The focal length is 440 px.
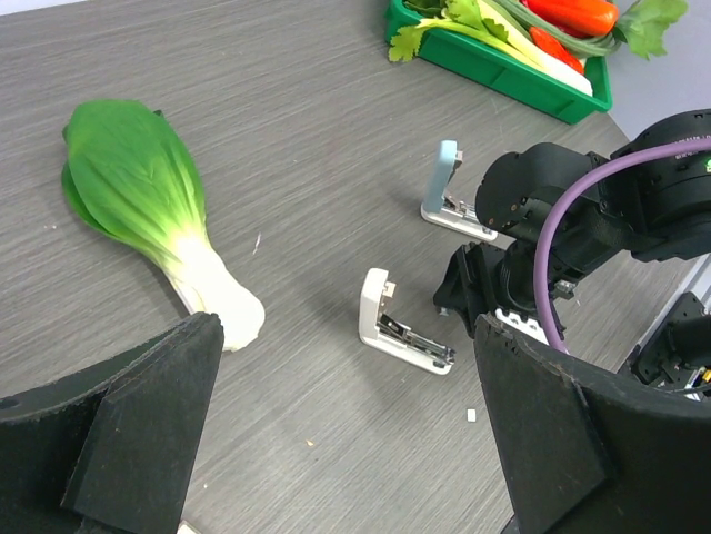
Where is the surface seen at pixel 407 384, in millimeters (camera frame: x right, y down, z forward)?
(52, 117, 445)

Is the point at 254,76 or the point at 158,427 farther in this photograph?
the point at 254,76

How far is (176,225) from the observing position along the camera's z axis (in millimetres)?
357

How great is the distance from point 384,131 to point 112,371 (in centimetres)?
51.1

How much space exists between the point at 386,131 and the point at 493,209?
0.287 meters

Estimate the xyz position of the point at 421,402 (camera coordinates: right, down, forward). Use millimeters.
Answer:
(66, 135, 444)

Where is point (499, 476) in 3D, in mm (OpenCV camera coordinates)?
(147, 213, 445)

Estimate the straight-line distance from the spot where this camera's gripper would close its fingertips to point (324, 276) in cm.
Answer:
30.7

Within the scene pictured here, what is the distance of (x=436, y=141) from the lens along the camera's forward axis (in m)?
0.582

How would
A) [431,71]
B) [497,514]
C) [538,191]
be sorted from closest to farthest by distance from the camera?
[538,191]
[497,514]
[431,71]

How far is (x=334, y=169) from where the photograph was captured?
50.7cm

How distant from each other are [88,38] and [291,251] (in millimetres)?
310

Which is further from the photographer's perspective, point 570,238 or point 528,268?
point 528,268

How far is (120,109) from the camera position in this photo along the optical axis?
364mm

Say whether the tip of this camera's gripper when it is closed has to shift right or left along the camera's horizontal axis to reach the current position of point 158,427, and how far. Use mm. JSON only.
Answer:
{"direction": "left", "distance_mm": 43}

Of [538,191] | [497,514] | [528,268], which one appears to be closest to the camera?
[538,191]

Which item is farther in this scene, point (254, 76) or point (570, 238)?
point (254, 76)

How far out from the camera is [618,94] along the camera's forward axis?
76.2 cm

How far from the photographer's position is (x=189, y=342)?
0.119m

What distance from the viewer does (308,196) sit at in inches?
18.93

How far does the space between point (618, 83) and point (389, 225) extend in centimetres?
55.8

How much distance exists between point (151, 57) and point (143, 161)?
7.45 inches

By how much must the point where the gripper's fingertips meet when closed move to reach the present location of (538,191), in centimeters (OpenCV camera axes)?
(12.0, -6.8, 12.9)

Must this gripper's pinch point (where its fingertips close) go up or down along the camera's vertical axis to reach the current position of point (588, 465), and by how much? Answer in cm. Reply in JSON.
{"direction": "down", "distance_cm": 1.7}

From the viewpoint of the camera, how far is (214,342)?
0.464 ft

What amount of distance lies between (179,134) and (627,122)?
0.752 meters

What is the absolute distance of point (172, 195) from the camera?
0.362m
